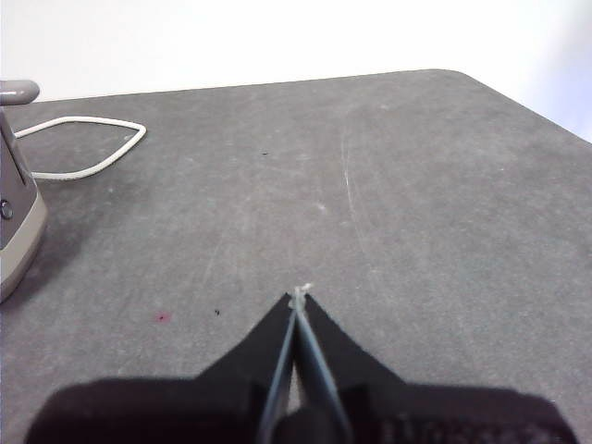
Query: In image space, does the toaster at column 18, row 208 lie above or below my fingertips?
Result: above
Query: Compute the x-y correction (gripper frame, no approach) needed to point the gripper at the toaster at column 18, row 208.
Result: left by 203 mm; down by 28 mm
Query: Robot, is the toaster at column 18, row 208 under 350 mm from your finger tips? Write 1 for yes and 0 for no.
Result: 1
